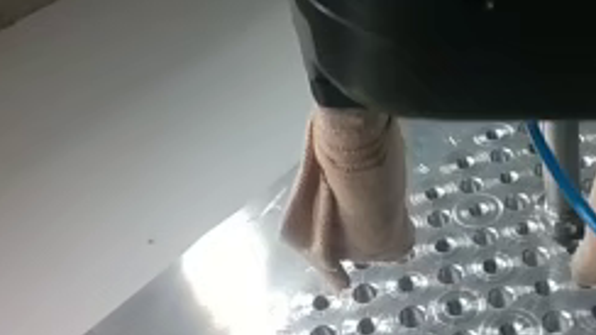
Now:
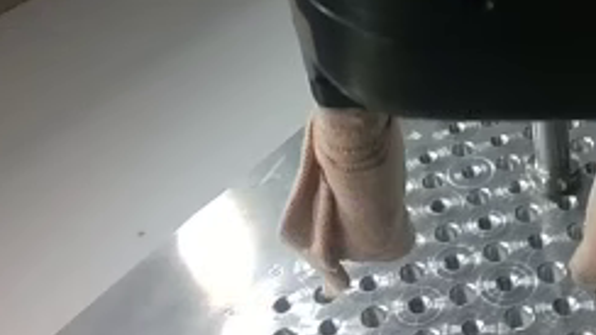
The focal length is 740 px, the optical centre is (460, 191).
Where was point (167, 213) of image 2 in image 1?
[176, 222]
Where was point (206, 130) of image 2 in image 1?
[219, 140]
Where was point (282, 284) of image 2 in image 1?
[277, 324]
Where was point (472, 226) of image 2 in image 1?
[477, 268]
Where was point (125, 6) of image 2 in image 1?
[145, 13]
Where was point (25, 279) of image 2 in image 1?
[33, 284]
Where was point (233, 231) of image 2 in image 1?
[230, 263]
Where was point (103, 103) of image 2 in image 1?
[119, 109]
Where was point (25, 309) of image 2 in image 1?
[32, 313]
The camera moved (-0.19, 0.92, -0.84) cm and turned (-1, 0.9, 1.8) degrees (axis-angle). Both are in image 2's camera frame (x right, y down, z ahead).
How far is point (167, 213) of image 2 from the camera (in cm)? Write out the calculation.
Match in image 1: (176, 222)
Lens distortion: small
Corrected for the turn = (176, 222) rotated by (1, -0.9, -1.8) degrees = (164, 218)
Shift in y = 218 - 213 = 5 px, too small to triangulate
Estimated depth ~ 135.0 cm
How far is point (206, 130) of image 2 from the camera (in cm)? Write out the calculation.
Match in image 1: (219, 140)
Lens distortion: small
Corrected for the turn = (219, 140) rotated by (1, -0.9, -1.8) degrees = (204, 135)
Shift in y = 135 - 130 = 5 px, too small to triangulate
Estimated depth ~ 152.9 cm
